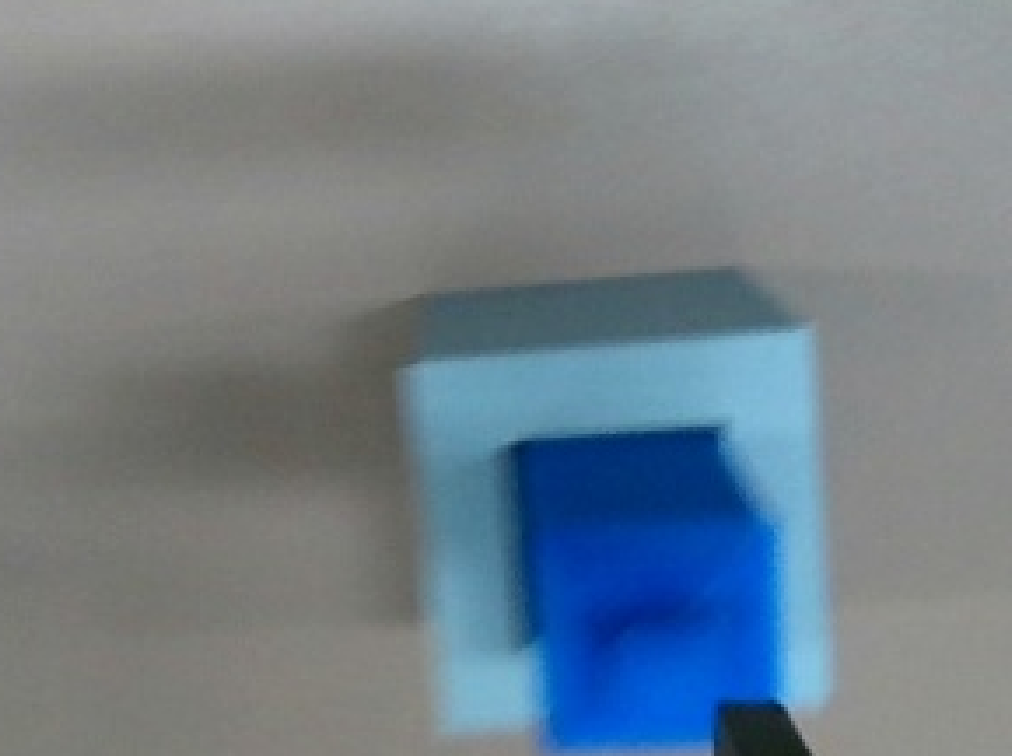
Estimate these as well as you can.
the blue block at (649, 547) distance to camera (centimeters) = 26.0
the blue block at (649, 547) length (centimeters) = 6.7
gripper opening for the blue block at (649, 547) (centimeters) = 4.7
